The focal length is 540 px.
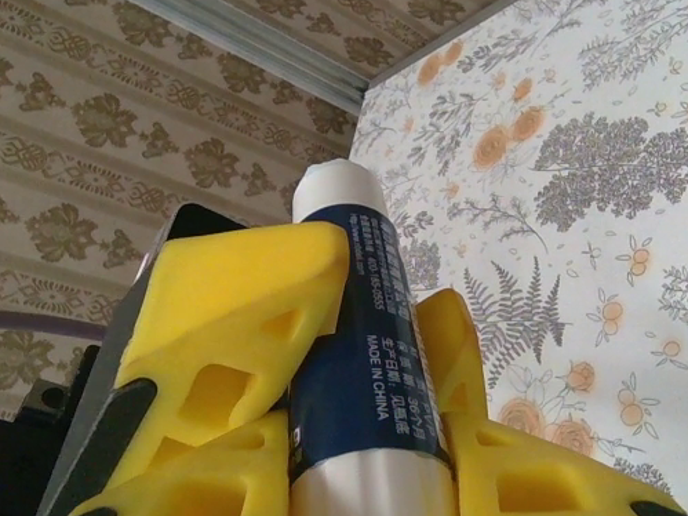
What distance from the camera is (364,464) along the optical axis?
0.071 meters

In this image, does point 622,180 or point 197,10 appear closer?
point 622,180

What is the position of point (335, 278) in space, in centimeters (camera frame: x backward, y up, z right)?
(-8.5, -0.3, -0.1)

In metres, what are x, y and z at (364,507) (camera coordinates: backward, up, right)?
(-0.067, -0.031, 0.003)

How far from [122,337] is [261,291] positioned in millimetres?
28

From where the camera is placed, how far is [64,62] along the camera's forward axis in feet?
2.055

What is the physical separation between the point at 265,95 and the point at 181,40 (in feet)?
0.419

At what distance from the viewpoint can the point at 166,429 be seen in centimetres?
8.3

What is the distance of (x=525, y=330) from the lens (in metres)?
0.373

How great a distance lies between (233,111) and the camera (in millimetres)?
725

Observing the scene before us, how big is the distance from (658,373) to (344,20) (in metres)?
0.557

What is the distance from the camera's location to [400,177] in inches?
23.14

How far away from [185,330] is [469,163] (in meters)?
0.441

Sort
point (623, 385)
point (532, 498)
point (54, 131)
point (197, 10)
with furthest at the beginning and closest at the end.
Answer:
point (197, 10), point (54, 131), point (623, 385), point (532, 498)

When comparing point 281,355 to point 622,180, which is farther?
point 622,180

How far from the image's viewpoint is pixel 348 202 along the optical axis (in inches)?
4.62

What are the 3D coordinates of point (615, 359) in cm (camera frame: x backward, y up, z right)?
(-30.9, -5.9, 15.9)

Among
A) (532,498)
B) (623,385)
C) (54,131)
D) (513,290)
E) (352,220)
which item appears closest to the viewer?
(532,498)

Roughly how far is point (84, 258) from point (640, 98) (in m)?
0.579

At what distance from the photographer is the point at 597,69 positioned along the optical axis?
1.268 feet

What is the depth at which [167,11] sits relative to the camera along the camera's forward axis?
0.680m

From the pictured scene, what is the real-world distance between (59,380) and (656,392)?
58.3 cm
